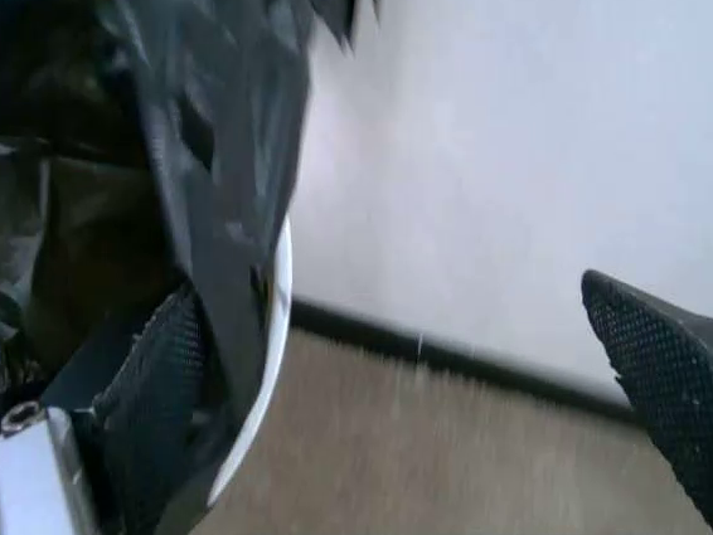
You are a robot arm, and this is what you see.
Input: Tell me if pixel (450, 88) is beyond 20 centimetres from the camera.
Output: Yes
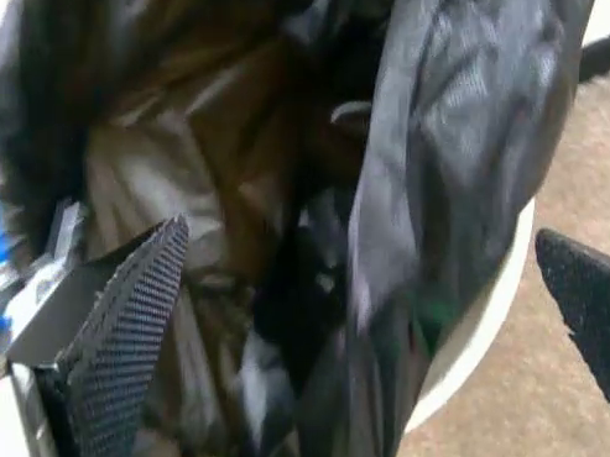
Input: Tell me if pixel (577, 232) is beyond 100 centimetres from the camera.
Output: No
